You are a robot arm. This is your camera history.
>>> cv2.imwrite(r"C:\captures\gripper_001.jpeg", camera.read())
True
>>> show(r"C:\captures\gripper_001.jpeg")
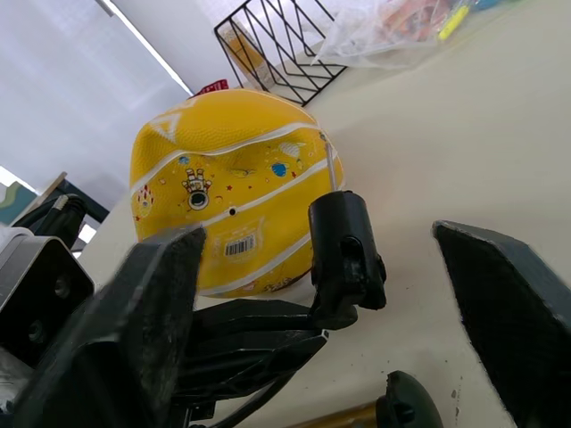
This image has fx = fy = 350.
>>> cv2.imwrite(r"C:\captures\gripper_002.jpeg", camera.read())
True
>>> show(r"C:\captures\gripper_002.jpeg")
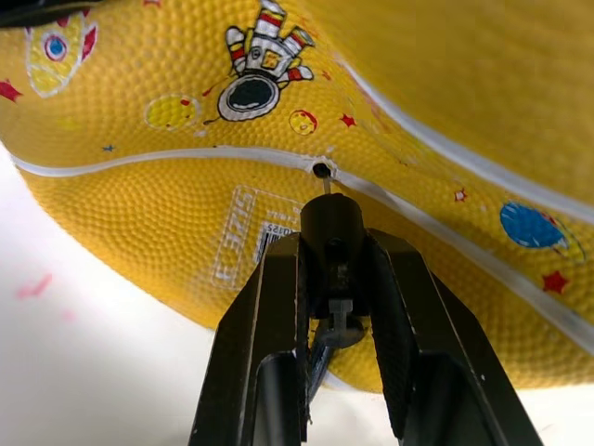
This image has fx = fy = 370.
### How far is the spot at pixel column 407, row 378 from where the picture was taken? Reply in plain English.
I'd estimate 63 millimetres.

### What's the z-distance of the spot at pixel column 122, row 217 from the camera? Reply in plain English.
Maybe 113 millimetres.

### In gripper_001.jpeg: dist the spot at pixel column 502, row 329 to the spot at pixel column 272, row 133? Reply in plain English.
About 181 millimetres.

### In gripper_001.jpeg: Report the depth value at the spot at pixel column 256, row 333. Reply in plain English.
About 125 millimetres.

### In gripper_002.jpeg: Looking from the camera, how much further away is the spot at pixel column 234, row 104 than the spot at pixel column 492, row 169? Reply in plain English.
36 millimetres, approximately.

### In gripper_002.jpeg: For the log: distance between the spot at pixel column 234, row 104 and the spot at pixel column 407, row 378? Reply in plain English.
It's about 80 millimetres.

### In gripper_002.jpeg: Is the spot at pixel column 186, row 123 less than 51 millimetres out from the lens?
No.

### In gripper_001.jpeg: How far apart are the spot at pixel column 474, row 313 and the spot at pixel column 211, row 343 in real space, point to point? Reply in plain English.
Just about 87 millimetres.

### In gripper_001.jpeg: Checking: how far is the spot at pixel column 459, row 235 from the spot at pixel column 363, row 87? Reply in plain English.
My estimate is 392 millimetres.

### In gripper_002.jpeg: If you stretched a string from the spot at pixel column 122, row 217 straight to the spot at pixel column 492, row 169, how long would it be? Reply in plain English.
My estimate is 102 millimetres.

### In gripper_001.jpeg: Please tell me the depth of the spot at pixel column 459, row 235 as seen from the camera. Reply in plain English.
89 millimetres.

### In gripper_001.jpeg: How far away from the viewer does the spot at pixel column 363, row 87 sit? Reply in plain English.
That's 443 millimetres.

